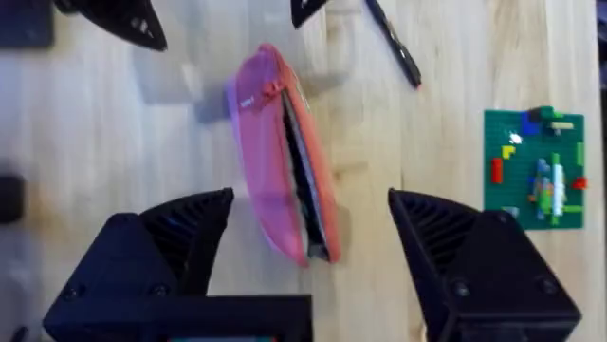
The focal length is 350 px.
Identify whichever of pixel (99, 30) and pixel (583, 171) lies farther from the camera. Answer in a sentence. Pixel (583, 171) lies farther out.
Identify whichever of pixel (298, 49) and the bag at (284, 180) lies farther from the camera. Answer in a sentence. Pixel (298, 49) lies farther out.
Identify whichever of pixel (279, 231) and pixel (532, 44) lies farther from the camera. Answer in a sentence. Pixel (532, 44) lies farther out.
Identify whichever of pixel (231, 218) and pixel (581, 277) lies farther from the camera. Answer in a sentence. Pixel (581, 277) lies farther out.
So how far is the bag at (284, 180) from pixel (279, 231)? Answer in a sentence. My estimate is 0.053 m.
Quick check: how far is pixel (581, 277) from pixel (231, 218)? Tell me briefly. 0.494 m or so.
